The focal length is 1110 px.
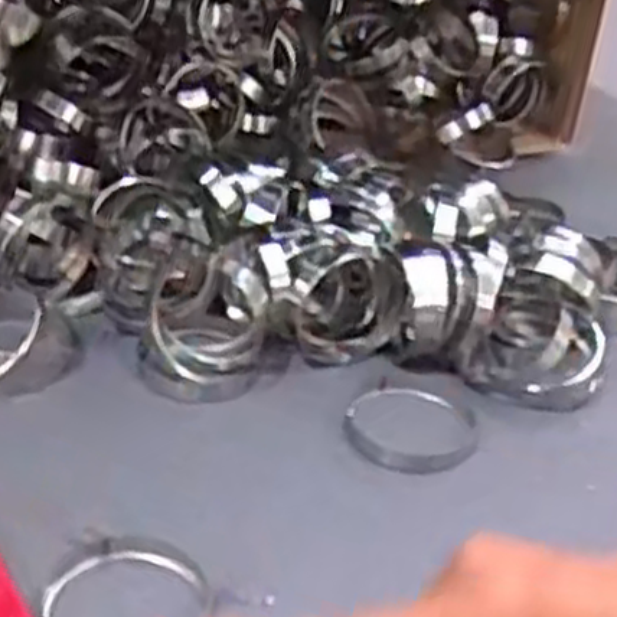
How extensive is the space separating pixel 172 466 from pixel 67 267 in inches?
7.58

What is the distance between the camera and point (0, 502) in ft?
1.788

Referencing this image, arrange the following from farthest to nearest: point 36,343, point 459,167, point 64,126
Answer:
point 459,167 → point 64,126 → point 36,343

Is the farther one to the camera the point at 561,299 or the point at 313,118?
the point at 313,118

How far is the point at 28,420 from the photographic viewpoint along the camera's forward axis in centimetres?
59.0

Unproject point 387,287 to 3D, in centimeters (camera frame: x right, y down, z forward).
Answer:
(4.7, -1.3, 66.1)

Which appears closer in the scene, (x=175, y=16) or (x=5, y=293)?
(x=5, y=293)

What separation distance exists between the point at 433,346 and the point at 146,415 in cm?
17.9

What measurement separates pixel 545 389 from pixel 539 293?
0.221 feet

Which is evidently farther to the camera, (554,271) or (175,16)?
(175,16)

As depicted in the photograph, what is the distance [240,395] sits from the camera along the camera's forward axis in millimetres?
626

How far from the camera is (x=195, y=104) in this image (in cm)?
84.9

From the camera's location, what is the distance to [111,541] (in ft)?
1.694

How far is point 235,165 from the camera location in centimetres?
71.8

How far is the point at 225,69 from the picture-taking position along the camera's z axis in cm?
83.6

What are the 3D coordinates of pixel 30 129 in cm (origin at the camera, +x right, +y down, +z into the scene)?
(-19.4, -12.6, 76.8)

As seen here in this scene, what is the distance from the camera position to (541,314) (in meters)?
0.682

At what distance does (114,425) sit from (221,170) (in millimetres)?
201

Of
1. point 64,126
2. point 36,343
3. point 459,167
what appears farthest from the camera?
point 459,167

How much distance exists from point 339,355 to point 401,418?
7.1cm

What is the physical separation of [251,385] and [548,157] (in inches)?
16.96

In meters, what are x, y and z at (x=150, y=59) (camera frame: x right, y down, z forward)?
(-0.123, -0.194, 0.853)

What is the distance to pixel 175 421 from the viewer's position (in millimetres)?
589
